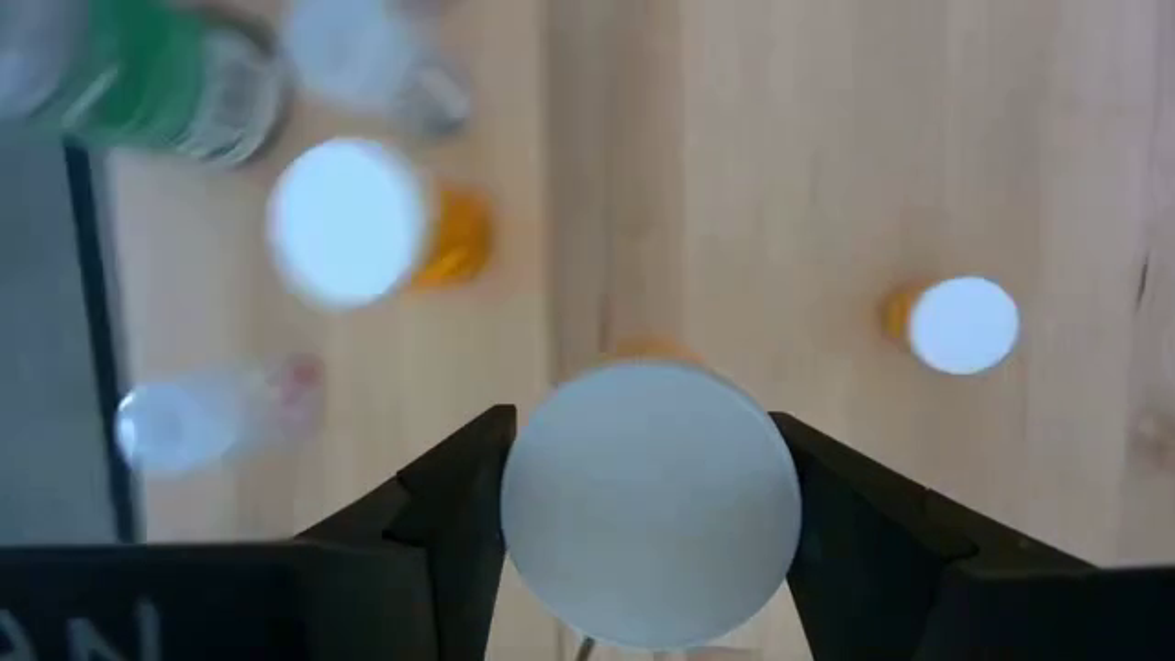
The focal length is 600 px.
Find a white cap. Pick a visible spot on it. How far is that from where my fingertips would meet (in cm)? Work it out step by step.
Where the fingertips would meet: pixel (647, 441), depth ≈ 11.0 cm
White cap: pixel (964, 318), depth ≈ 25.8 cm
Ahead = object depth - fingertip depth = 25.8 - 11.0 = 14.8 cm
Right of the fingertips ≈ 15.3 cm
Down from the fingertips ≈ -2.8 cm
Total distance = sqrt(ahead^2 + right^2 + down^2) = sqrt(14.8^2 + 15.3^2 + (-2.8)^2) = 21.5 cm
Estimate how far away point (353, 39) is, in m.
0.169
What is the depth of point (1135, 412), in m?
0.304
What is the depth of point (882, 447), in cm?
33.3
